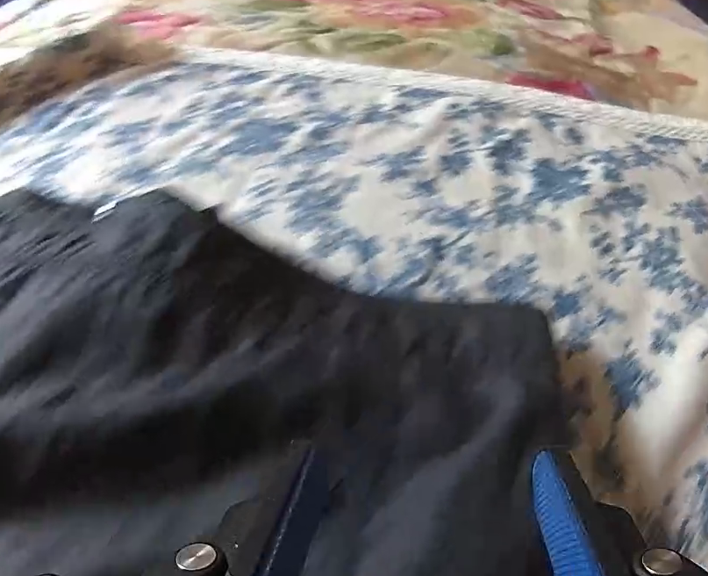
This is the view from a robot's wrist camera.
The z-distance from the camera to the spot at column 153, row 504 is 16.1 cm.
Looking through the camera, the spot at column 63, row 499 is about 15.4 cm away.
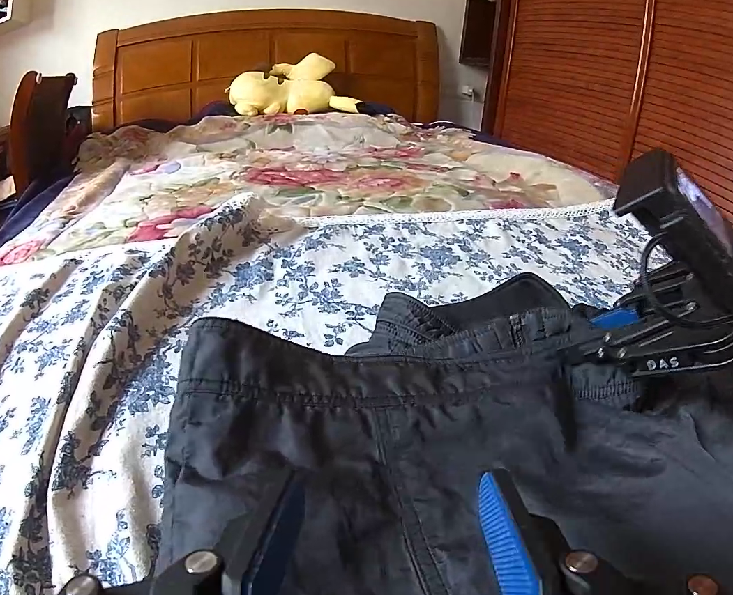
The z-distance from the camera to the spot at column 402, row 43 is 167.0 cm.
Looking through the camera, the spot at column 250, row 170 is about 93.7 cm away.
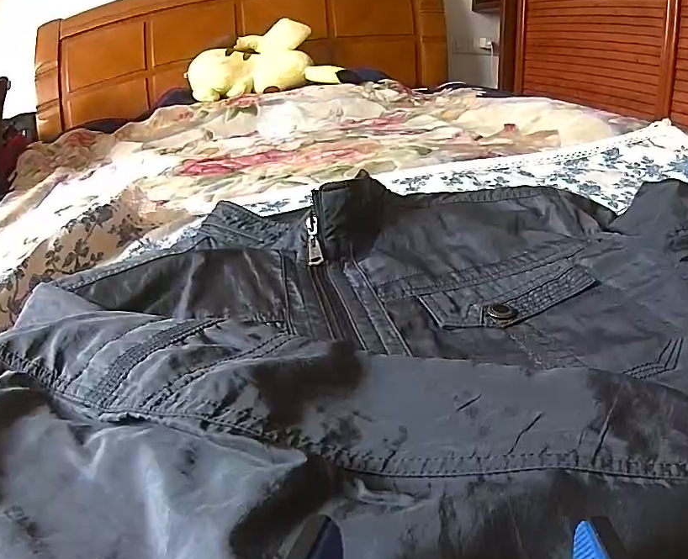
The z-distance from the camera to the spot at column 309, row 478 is 16.2 cm.
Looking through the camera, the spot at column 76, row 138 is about 135.3 cm away.
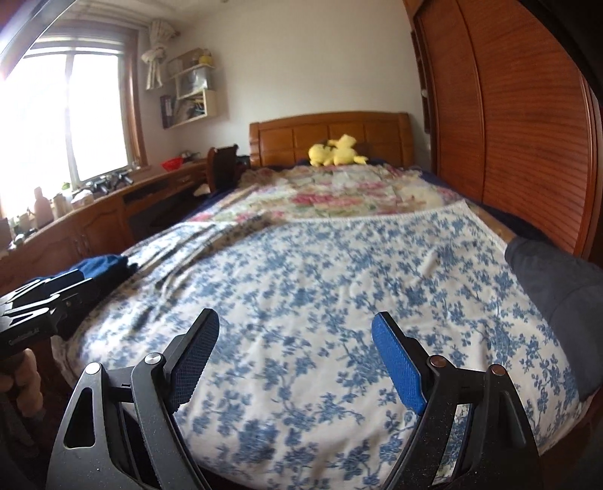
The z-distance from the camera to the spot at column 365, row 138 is 174.7 cm.
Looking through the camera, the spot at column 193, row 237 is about 82.2 cm away.
